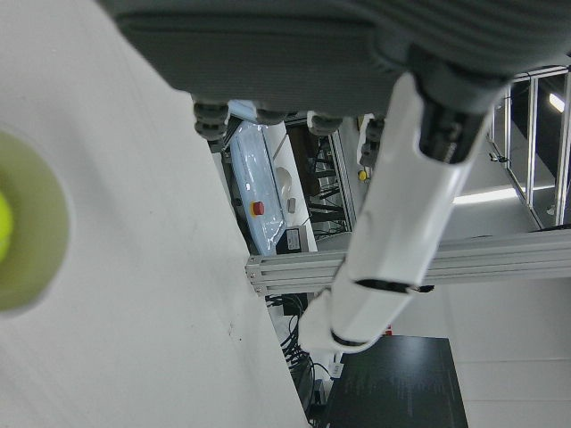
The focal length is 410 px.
- The point at <178, 278> is how far from the camera? Reply in plain English.
- It's about 19.6 in away.
- How far away does the point at <33, 56> sit from the point where this was shot? Reply in plain English.
- Around 13.0 in.
- Which is nearer to the camera, would you say: the point at <129, 33> or the point at <13, 349>? Reply in plain English.
- The point at <129, 33> is closer to the camera.
- Quick one: depth of the point at <93, 85>? Reply in plain English.
- Approximately 15.4 in.
